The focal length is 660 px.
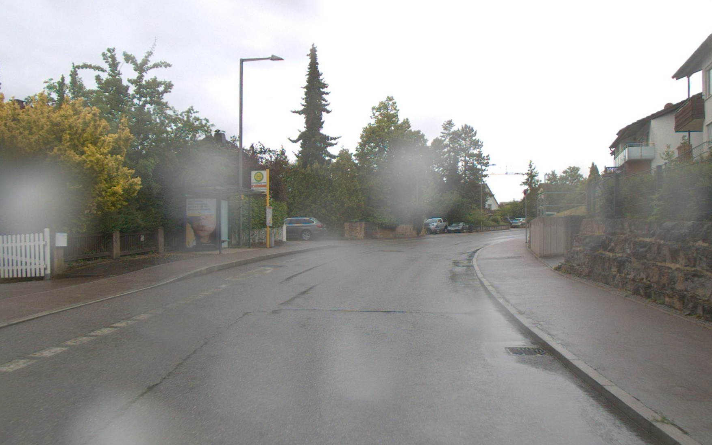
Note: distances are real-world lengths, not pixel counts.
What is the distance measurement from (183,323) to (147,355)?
2.29 meters

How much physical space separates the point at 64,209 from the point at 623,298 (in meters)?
13.6

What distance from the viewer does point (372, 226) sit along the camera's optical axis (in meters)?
51.1

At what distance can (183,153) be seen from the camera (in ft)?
74.1

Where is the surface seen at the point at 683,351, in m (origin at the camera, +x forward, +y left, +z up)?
(7.40, -3.70, -1.39)

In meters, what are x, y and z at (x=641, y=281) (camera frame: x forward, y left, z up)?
(12.24, -5.34, -1.05)

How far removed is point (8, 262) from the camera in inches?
642

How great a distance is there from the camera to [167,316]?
32.9 feet

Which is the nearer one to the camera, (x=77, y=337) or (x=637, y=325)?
(x=77, y=337)

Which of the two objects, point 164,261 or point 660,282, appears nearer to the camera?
point 660,282

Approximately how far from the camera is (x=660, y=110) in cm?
5003

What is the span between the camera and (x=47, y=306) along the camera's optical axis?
10678 millimetres

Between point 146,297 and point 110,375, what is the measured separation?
636cm

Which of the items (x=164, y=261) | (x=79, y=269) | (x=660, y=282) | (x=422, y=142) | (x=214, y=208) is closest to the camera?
(x=660, y=282)

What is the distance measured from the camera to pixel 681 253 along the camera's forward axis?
35.6ft

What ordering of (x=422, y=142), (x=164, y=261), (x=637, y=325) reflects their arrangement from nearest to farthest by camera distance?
(x=637, y=325), (x=164, y=261), (x=422, y=142)

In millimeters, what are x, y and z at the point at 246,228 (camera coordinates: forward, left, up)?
(30905, 5170, -284)

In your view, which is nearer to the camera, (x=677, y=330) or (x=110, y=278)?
(x=677, y=330)

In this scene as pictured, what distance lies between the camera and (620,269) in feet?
44.8

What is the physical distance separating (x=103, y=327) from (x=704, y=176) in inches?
395

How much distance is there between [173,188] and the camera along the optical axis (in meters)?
23.3

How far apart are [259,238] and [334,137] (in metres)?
24.4

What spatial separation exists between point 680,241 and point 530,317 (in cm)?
315
